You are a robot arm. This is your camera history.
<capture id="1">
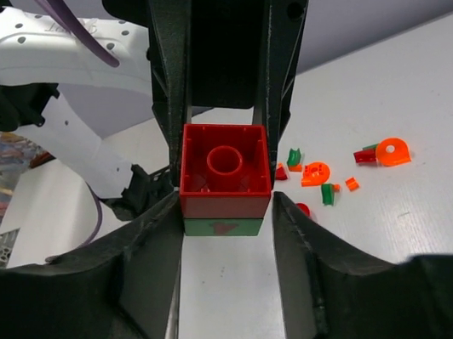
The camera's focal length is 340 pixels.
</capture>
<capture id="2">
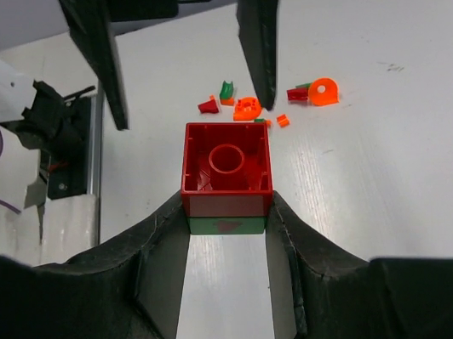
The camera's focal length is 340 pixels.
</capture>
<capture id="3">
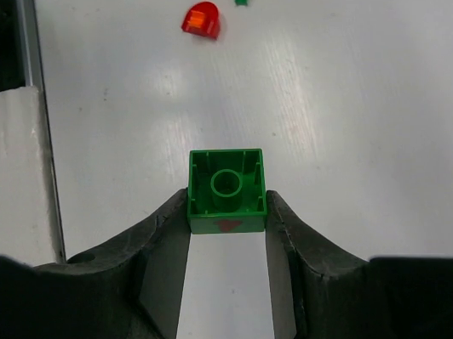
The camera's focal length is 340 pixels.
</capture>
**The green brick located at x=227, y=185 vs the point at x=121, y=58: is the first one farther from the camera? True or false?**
False

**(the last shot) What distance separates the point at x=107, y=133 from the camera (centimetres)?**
42.6 centimeters

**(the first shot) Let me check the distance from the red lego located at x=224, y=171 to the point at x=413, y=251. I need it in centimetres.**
41.6 centimeters

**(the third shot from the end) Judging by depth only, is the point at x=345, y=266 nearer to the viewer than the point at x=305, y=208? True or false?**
True

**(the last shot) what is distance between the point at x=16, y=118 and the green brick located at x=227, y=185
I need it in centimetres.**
41.2 centimeters

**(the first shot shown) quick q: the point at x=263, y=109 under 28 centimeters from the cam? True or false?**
True

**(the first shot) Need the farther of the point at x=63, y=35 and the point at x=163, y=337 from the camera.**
The point at x=63, y=35

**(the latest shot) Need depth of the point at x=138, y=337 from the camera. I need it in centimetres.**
7.5 centimeters

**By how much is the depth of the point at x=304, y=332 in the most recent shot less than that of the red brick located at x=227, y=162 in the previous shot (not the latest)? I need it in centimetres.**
6.5 centimeters

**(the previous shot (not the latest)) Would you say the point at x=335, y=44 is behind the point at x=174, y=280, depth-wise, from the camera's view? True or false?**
True

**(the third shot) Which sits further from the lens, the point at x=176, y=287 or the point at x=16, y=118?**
The point at x=16, y=118

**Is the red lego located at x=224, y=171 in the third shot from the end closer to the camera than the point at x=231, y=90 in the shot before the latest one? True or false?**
True

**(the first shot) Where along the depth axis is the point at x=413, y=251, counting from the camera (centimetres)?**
44.3 centimeters

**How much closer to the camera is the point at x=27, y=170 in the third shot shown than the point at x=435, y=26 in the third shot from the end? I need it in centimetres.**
18.3 centimeters

